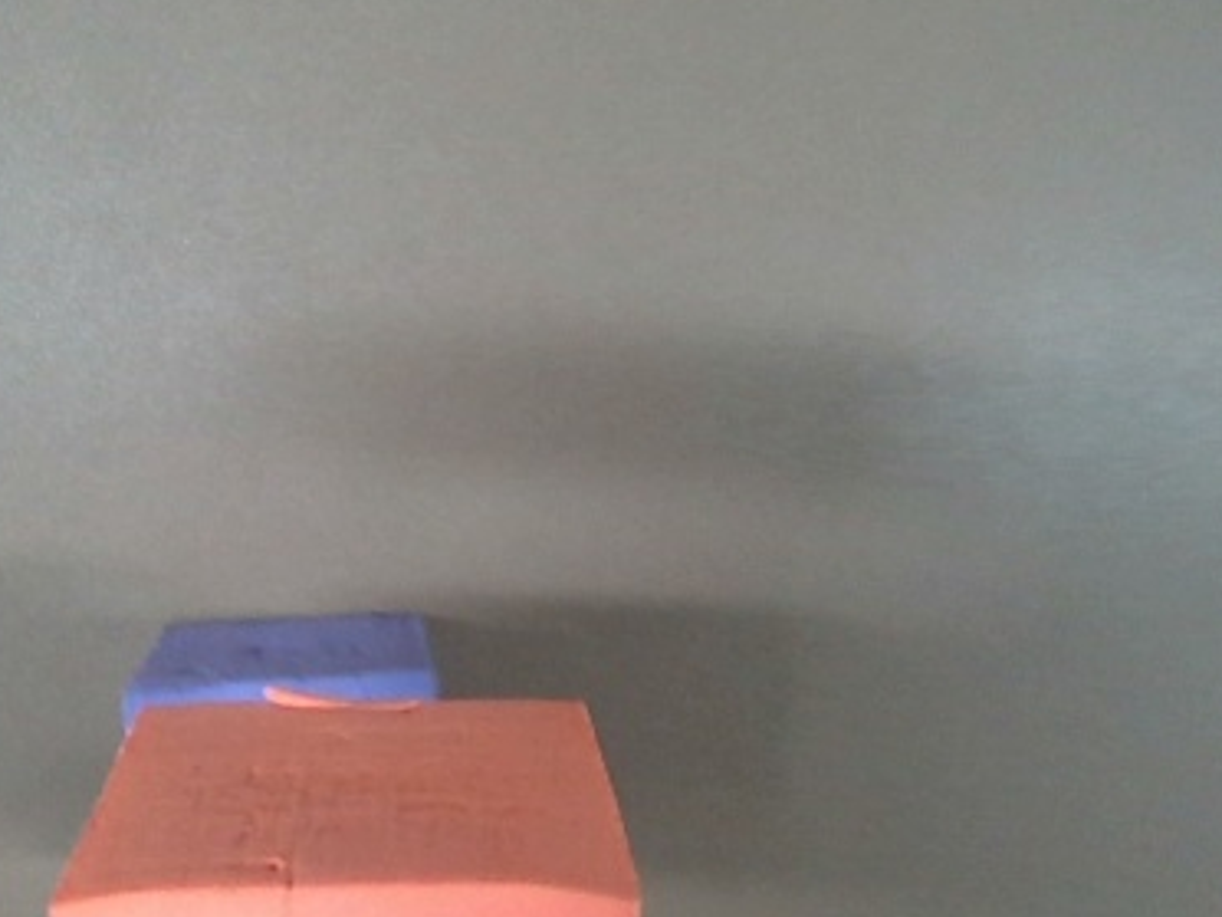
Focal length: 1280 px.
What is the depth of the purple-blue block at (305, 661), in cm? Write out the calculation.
Actual size ≈ 6.5 cm
Edges: (131, 678), (432, 649)
Size in pixels = √((432 − 131)² + (678 − 649)²) = 302 px
Depth = focal length × actual size ÷ size in pixels = 1280 × 6.5 ÷ 302 = 27.5 cm
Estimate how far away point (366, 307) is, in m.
0.299
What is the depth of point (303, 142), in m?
0.291
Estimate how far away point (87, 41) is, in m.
0.285
